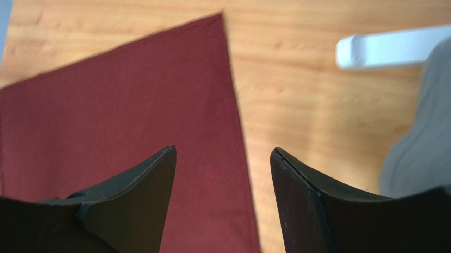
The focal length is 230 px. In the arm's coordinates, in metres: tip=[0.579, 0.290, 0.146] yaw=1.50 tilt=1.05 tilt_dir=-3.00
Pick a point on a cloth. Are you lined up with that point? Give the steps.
Cloth: at (140, 99)
Where the gripper would land if lowered vertically: (259, 153)
Gap right in the image ≈ -0.172 m
Gap up in the image ≈ 0.079 m
Image right, in the arm's axes = (cos(yaw), sin(yaw)) = (cos(1.50), sin(1.50)) = (0.071, 0.997)
Image up, in the arm's axes = (-sin(yaw), cos(yaw)) = (-0.997, 0.071)
Move = gap right × image right + gap up × image up = -0.172 × (0.071, 0.997) + 0.079 × (-0.997, 0.071) = (-0.091, -0.166) m
New position = tip + move = (0.579, 0.290) + (-0.091, -0.166) = (0.488, 0.124) m
Length of the move = √((-0.091)² + (-0.166)²) = 0.189 m
Lined up (within 0.02 m)? 0.189 ≥ 0.02, so no
